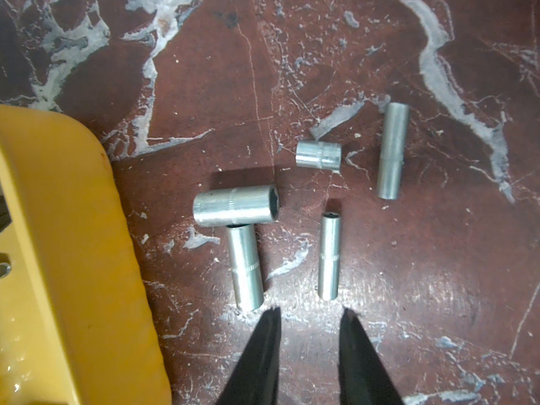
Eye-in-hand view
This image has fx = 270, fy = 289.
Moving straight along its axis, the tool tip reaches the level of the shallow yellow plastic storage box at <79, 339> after 1.7 centimetres.
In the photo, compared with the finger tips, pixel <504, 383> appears lower.
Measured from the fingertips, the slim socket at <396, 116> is 9.8 centimetres away.
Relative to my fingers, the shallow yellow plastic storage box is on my left.
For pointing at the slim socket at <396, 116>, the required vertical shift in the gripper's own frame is up.
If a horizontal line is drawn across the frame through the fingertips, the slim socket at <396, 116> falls above it.
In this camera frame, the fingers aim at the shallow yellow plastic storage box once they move down.
